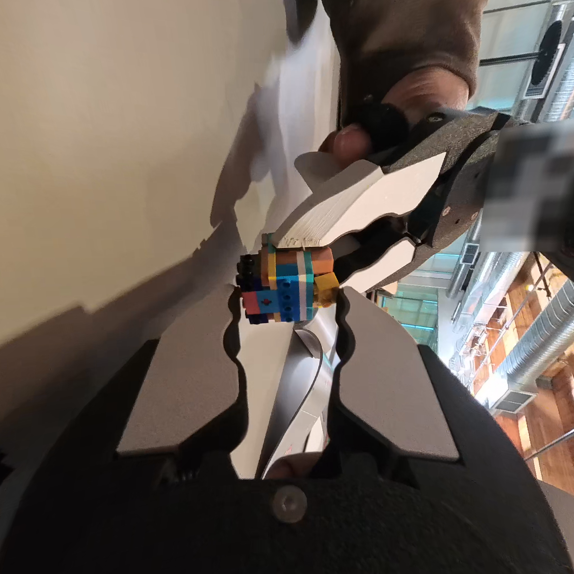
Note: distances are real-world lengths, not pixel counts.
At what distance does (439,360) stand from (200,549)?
0.251 ft

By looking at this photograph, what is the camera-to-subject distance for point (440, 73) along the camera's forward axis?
0.175 m

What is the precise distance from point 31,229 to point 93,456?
5.8 centimetres

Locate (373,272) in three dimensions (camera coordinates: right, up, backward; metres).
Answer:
(0.054, 0.008, -0.174)

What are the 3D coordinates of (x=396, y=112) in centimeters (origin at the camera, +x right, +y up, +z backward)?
(5.3, 8.3, -14.3)

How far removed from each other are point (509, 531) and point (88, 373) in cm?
11.3

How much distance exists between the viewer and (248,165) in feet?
0.570

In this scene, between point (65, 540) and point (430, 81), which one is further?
point (430, 81)

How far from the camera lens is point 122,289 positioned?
100mm

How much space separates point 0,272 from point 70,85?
0.175 ft

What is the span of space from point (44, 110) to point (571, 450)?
18.338 feet

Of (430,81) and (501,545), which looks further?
(430,81)

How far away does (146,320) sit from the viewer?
11.1 centimetres

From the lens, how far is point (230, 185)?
0.158 meters

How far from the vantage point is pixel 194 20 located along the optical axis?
0.123m

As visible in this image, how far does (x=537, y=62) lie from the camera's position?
2492 mm

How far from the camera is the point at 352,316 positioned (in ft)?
0.344

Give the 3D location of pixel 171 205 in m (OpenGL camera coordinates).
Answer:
(-0.047, 0.032, -0.119)

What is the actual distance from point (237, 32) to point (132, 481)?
0.192 meters

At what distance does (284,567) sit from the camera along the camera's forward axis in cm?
4.0
